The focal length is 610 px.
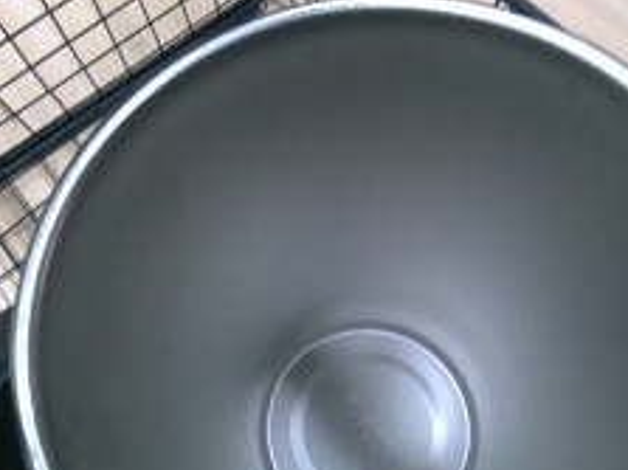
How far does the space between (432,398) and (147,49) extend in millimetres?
170

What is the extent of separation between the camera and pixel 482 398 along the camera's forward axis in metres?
0.11

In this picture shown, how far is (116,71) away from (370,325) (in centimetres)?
15.0

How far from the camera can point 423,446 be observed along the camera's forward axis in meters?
0.12

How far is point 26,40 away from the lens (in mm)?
232

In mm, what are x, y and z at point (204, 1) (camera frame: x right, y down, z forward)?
(-42, -89, 237)

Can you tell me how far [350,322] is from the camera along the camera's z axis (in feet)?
0.41

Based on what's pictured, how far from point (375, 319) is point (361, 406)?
0.02m

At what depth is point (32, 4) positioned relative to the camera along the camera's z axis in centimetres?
23.9

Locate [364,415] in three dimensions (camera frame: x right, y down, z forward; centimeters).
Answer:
(1.0, 3.7, 12.4)

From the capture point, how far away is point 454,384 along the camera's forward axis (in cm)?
11.9

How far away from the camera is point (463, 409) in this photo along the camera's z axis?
11.7 cm

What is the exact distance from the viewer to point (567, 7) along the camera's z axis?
0.761ft

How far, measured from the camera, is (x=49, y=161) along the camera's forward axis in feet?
0.69

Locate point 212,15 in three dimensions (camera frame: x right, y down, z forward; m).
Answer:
(-0.038, -0.082, 0.234)
